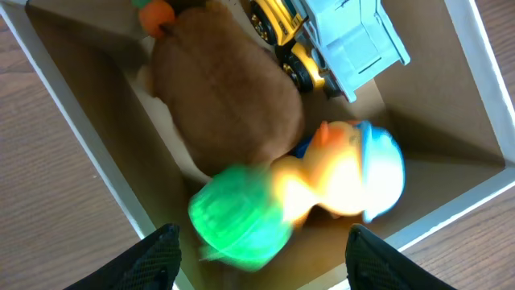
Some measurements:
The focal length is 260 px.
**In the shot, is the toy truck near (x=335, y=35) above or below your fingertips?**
The toy truck near (x=335, y=35) appears above the fingertips in the shot.

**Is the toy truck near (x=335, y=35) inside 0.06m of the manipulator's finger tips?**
No.

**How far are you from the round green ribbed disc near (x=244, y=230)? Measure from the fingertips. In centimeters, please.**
Distance is 3.6cm.

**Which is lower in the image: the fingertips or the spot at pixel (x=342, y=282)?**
The spot at pixel (x=342, y=282) is lower in the image.

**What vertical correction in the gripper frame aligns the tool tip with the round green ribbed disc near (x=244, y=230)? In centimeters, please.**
Move 2.2cm down.

